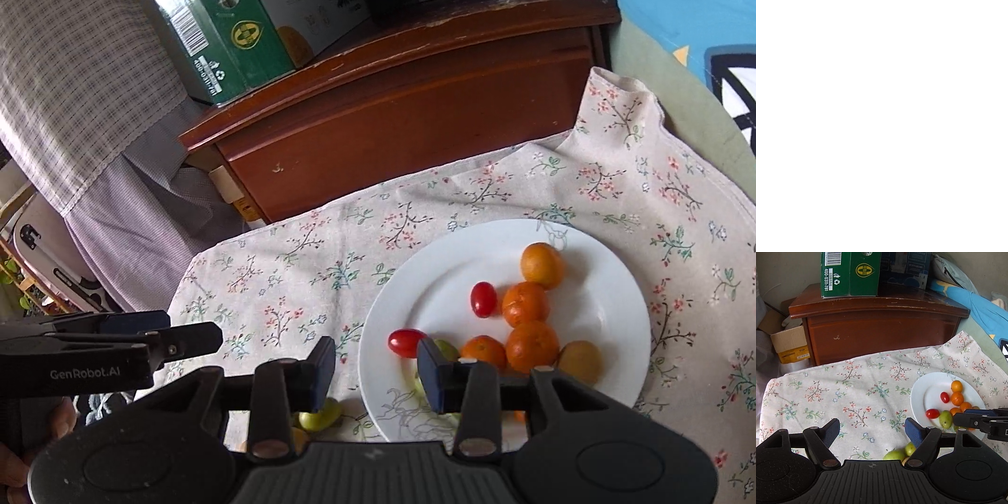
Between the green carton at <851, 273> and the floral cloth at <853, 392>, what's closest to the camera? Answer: the green carton
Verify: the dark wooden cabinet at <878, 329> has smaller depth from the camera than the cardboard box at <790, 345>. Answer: yep
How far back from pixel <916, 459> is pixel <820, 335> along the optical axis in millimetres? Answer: roughly 237mm
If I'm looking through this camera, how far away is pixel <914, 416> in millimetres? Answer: roughly 277mm
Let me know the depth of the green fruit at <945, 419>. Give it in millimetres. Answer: roughly 248mm
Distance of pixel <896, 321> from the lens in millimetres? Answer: roughly 340mm
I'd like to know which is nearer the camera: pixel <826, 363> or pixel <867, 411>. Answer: pixel <867, 411>
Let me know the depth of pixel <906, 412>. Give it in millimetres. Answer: roughly 284mm
